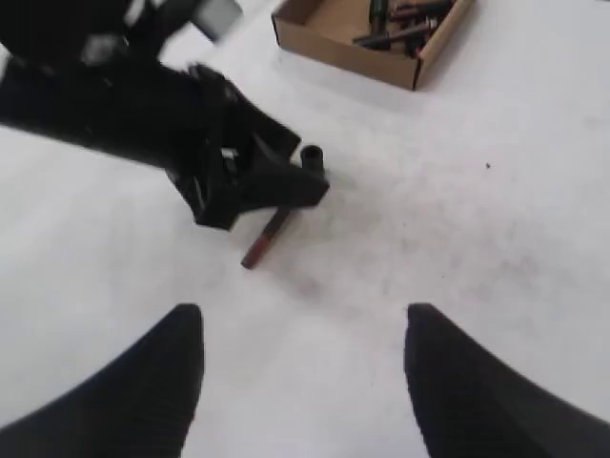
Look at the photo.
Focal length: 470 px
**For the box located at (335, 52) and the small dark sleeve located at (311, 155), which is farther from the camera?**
the box

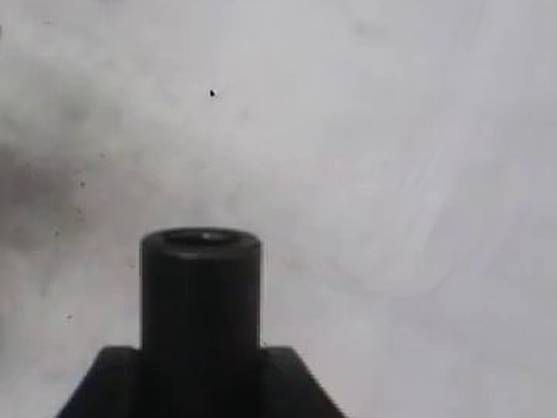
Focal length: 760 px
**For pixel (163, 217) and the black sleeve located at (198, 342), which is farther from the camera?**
pixel (163, 217)

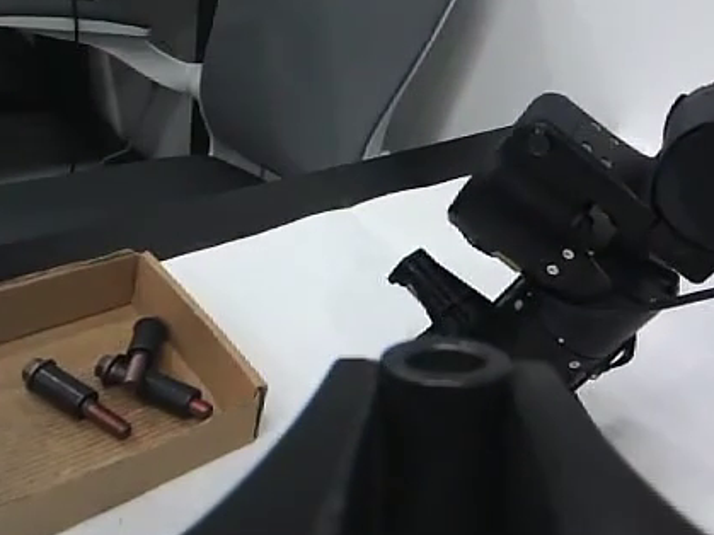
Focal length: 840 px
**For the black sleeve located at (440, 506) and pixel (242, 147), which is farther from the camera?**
pixel (242, 147)

